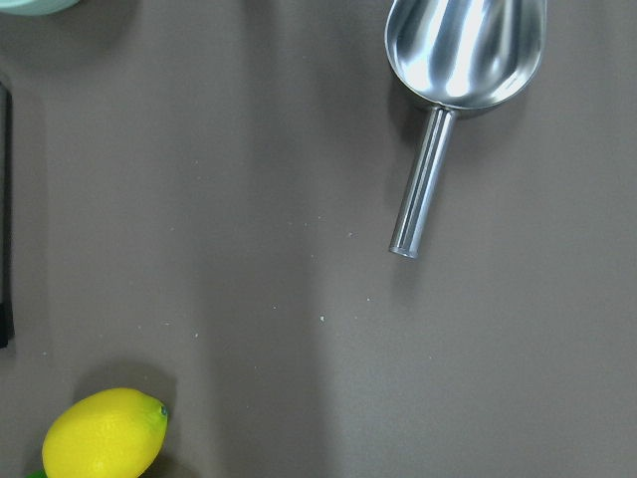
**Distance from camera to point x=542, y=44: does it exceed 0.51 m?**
No

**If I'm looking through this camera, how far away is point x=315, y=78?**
0.336 m

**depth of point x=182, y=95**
0.346 m

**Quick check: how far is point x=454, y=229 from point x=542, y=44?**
0.130 m

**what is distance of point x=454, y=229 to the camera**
0.331 m

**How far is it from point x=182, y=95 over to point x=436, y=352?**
0.268 m

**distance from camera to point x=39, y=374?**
0.367 m

